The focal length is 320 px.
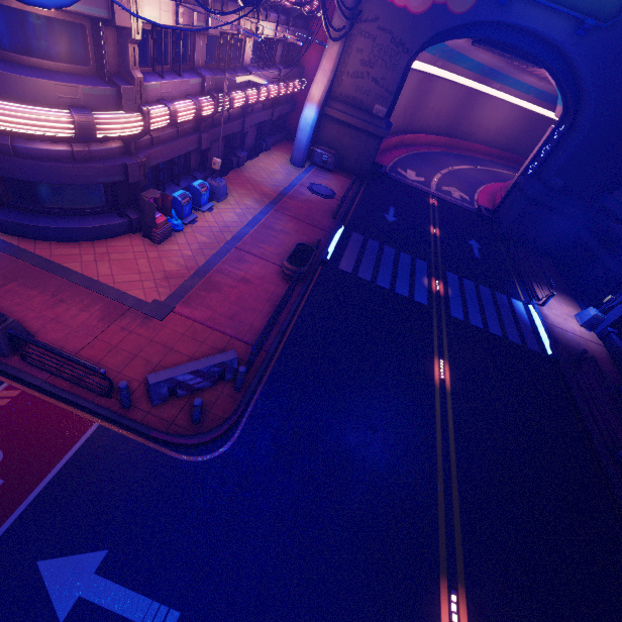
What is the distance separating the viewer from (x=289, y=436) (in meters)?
9.54

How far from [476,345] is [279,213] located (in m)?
12.6

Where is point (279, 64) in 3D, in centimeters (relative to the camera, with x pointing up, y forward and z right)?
(1704, 2224, -220)

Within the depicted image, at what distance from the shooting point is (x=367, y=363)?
41.3 ft

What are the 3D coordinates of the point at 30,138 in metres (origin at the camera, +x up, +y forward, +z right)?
(5.38, 10.05, -8.76)

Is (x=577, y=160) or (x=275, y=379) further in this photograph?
(x=577, y=160)

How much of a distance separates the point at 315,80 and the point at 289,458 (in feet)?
79.2

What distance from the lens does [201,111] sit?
1412 centimetres

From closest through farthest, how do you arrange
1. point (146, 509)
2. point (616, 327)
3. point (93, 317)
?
point (146, 509)
point (93, 317)
point (616, 327)

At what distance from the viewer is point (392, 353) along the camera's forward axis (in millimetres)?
13361

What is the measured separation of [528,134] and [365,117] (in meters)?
46.2

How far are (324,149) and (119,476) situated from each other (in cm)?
2525

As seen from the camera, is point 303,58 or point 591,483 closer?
point 591,483

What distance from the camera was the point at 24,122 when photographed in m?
8.99

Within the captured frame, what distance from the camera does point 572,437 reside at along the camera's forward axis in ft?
42.4

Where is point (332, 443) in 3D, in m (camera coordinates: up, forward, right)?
(-4.01, 9.78, 0.65)

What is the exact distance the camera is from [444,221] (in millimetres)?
26344

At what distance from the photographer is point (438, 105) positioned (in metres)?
43.1

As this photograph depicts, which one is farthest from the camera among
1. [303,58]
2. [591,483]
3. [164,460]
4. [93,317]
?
[303,58]

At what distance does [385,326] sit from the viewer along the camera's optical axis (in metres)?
14.5

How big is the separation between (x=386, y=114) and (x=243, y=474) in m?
26.3

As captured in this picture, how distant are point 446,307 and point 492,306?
3.57 metres

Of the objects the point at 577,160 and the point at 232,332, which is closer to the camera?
the point at 232,332
